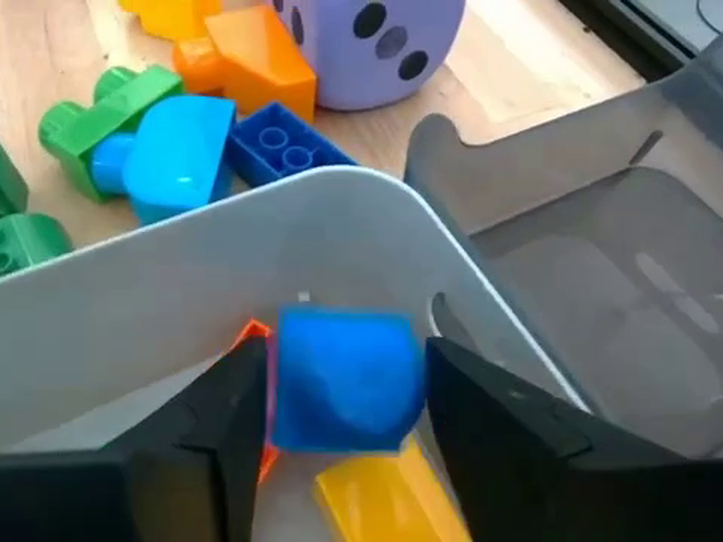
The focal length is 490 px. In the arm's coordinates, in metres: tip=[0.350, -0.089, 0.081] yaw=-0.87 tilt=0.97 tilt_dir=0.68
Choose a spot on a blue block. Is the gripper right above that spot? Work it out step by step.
Blue block: at (338, 375)
Going straight down, the gripper lands at: (350, 356)
Offset right in the picture ≈ -0.004 m
Offset up in the picture ≈ -0.010 m
Picture right, in the arm's axes = (cos(yaw), sin(yaw)) = (cos(-0.87), sin(-0.87)) = (0.645, -0.764)
Picture up, in the arm's axes = (-sin(yaw), cos(yaw)) = (0.764, 0.645)
Move = offset right × picture right + offset up × picture up = -0.004 × (0.645, -0.764) + (-0.010) × (0.764, 0.645) = (-0.010, -0.003) m
Target = tip + move = (0.350, -0.089) + (-0.010, -0.003) = (0.340, -0.092) m
Distance to move = √((-0.010)² + (-0.003)²) = 0.010 m
Lined up (within 0.02 m)? 0.010 < 0.02, so yes
